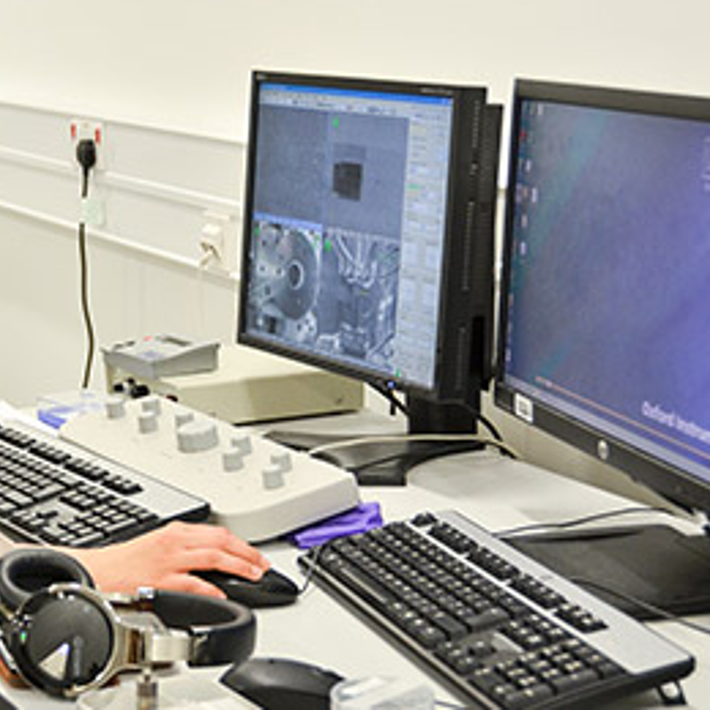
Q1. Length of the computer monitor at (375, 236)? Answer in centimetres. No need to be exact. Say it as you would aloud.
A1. Forty-two centimetres.

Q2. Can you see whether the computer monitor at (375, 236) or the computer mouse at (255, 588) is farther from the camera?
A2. The computer monitor.

